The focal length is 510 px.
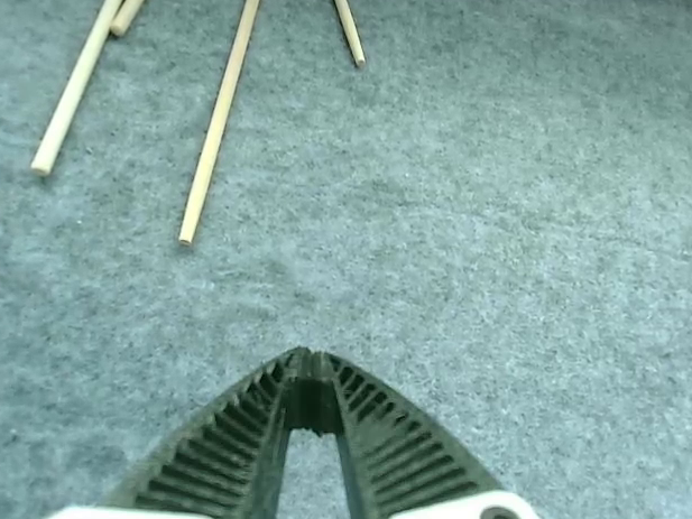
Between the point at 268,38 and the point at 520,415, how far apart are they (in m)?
0.197

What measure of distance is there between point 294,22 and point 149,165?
0.106m

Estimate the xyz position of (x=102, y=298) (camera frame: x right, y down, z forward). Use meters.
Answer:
(-0.083, 0.013, 0.172)

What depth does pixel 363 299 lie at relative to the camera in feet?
0.642

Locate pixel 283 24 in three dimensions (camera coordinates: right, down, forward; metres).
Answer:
(-0.030, -0.113, 0.244)

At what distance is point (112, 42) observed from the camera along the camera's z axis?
0.704 ft

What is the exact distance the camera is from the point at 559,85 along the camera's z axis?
10.84 inches

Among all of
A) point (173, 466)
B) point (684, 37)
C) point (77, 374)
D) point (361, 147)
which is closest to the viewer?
point (173, 466)

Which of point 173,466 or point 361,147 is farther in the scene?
point 361,147

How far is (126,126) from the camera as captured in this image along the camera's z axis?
200 mm

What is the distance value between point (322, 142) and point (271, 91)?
1.31 inches

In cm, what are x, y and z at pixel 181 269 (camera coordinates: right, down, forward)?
(-6.0, 0.4, 18.3)

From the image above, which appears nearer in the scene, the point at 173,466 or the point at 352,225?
the point at 173,466

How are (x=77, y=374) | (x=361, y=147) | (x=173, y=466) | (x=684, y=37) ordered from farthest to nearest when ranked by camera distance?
(x=684, y=37), (x=361, y=147), (x=77, y=374), (x=173, y=466)

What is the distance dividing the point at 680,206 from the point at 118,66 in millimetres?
273

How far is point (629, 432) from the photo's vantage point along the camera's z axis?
20.3 centimetres

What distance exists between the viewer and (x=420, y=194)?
0.224 meters

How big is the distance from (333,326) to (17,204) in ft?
0.393

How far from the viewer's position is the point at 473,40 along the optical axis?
0.271 metres

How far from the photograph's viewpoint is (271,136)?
216 millimetres

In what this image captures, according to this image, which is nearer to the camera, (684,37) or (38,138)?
(38,138)

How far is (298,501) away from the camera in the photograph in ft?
0.533

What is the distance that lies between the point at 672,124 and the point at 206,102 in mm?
250
